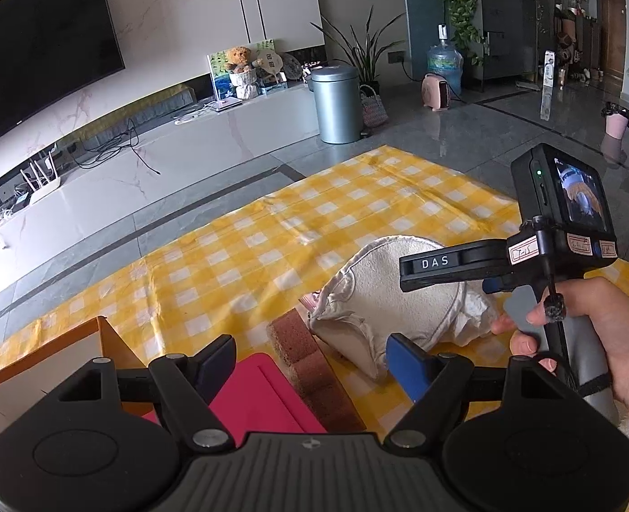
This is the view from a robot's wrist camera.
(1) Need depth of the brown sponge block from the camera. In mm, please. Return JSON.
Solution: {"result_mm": 244}
